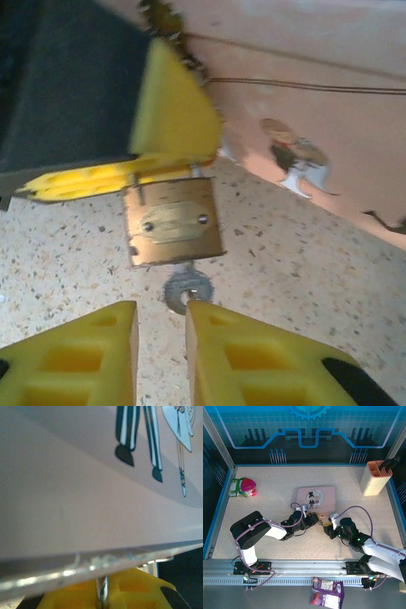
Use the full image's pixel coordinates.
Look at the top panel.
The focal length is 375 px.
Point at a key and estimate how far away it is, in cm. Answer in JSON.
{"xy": [184, 287], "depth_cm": 12.0}
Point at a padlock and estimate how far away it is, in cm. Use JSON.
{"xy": [171, 221], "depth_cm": 11.8}
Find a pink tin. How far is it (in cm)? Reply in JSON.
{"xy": [346, 53], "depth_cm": 8.4}
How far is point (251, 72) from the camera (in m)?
0.113
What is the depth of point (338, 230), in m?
0.171
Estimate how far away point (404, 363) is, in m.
0.139
